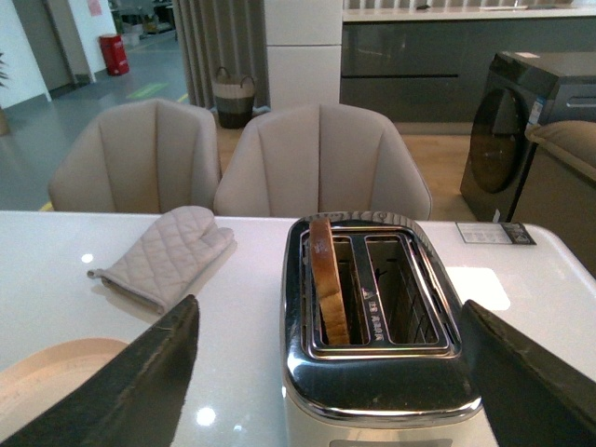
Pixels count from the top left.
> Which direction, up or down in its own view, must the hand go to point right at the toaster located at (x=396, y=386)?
Go down to aim at the toaster located at (x=396, y=386).
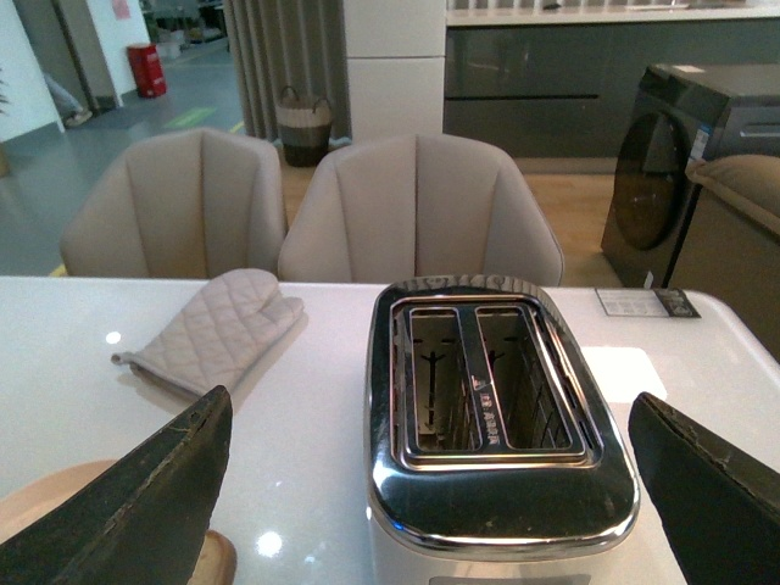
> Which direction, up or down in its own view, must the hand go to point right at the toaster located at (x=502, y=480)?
Go down to aim at the toaster located at (x=502, y=480).
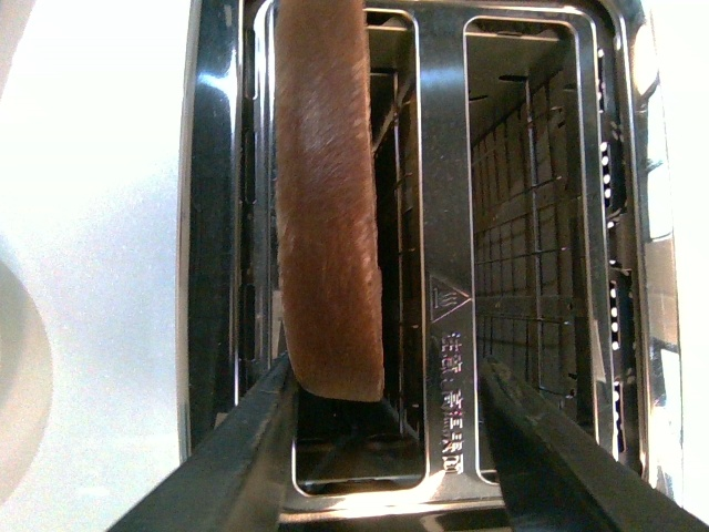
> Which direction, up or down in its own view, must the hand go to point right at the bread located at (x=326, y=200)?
Go up to aim at the bread located at (x=326, y=200).
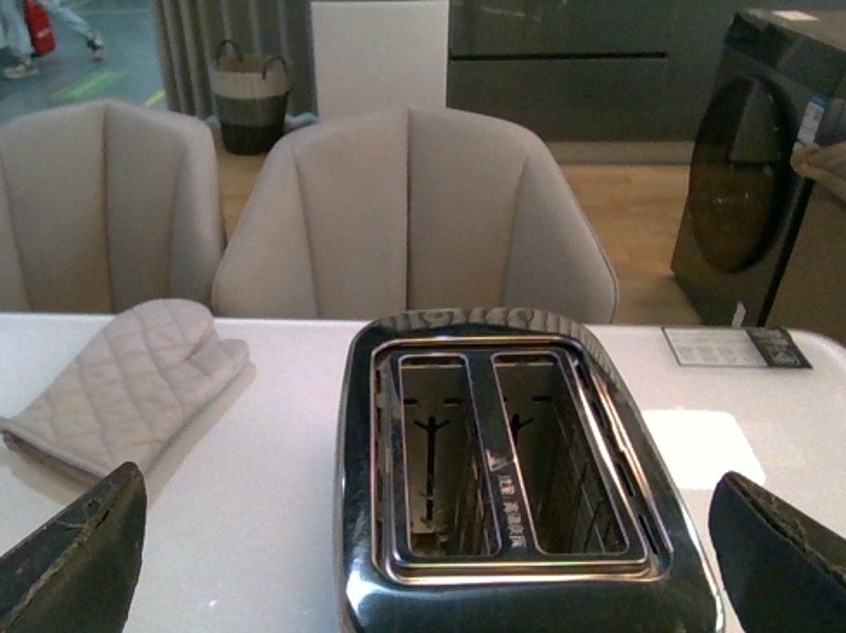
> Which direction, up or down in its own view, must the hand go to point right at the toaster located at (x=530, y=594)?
Go down to aim at the toaster located at (x=530, y=594).
